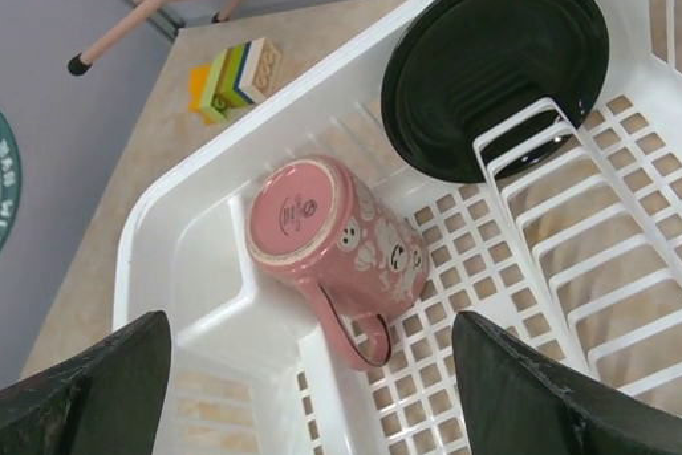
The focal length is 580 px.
<question>After a vertical flip (top swapped with bottom), which half of the image would the part of the dish rack seen at (676, 256) be in, right or left?</question>
<answer>right</answer>
<question>Does the black plate seen at (503, 47) lie within pixel columns width / 2 to width?</question>
<answer>yes</answer>
